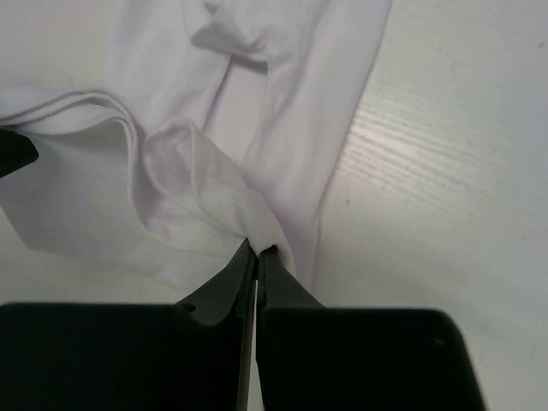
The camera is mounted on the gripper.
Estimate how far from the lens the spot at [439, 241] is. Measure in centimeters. The depth is 23.3 centimeters.
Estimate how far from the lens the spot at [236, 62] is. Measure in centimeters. The depth is 25.4 centimeters.
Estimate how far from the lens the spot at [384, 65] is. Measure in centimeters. The depth is 23.3 centimeters.
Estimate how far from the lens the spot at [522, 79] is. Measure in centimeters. The depth is 21.6 centimeters.
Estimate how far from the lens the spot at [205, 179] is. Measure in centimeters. The depth is 15.6 centimeters.
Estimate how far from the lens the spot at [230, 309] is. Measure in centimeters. The depth is 7.4 centimeters.
